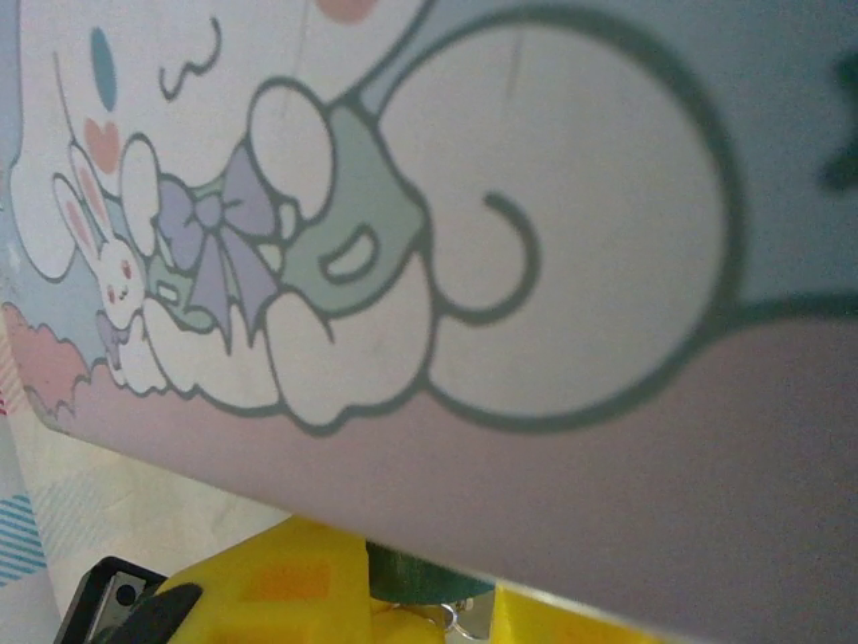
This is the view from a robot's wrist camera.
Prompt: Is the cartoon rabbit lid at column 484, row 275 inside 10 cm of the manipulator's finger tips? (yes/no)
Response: Yes.

